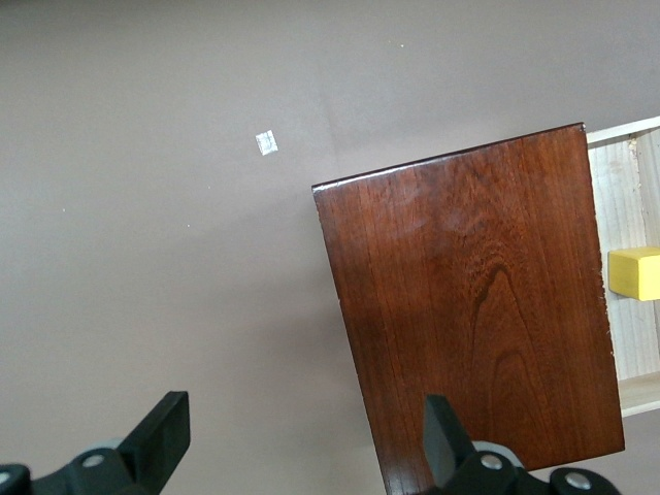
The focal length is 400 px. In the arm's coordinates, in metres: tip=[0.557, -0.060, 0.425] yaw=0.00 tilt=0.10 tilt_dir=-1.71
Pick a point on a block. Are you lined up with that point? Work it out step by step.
Block: at (635, 265)
Where the gripper would land: (330, 239)
Offset right in the image ≈ 0.337 m
Offset up in the image ≈ -0.011 m
Image right, in the arm's axes = (cos(yaw), sin(yaw)) = (cos(0.00), sin(0.00)) = (1.000, 0.000)
Image up, in the arm's axes = (-sin(yaw), cos(yaw)) = (0.000, 1.000)
Move = offset right × image right + offset up × image up = 0.337 × (1.000, 0.000) + (-0.011) × (0.000, 1.000) = (0.337, -0.011) m
Goal = tip + move = (0.557, -0.060) + (0.337, -0.011) = (0.894, -0.071) m
Length of the move = √(0.337² + (-0.011)²) = 0.337 m
Lined up (within 0.02 m)? 0.337 ≥ 0.02, so no
